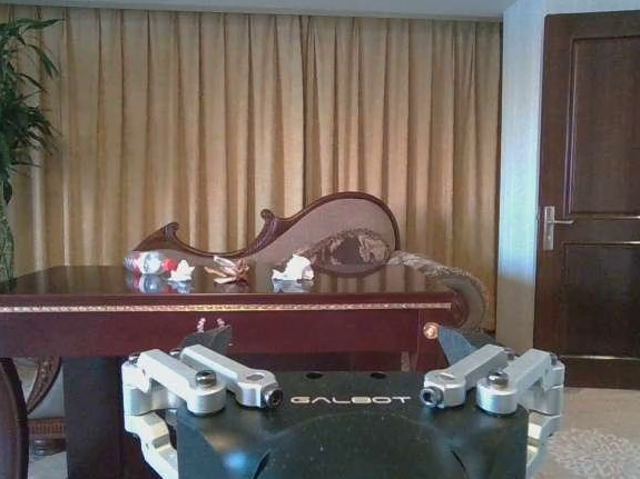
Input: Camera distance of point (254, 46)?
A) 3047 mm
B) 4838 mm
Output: A
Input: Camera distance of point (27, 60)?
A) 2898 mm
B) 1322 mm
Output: A
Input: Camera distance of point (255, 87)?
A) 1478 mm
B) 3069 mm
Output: B
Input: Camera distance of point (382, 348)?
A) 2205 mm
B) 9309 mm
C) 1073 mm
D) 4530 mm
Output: C
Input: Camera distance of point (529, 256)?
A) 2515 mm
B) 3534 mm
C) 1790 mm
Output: A
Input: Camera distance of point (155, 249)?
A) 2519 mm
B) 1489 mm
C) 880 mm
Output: A
